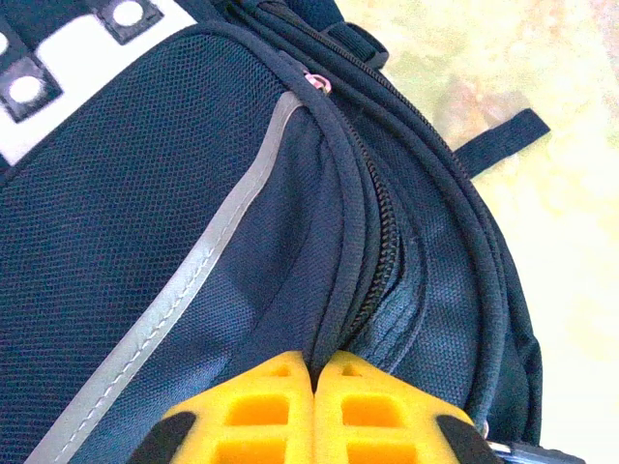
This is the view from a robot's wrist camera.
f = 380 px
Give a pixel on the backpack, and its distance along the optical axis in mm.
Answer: (193, 222), 139mm
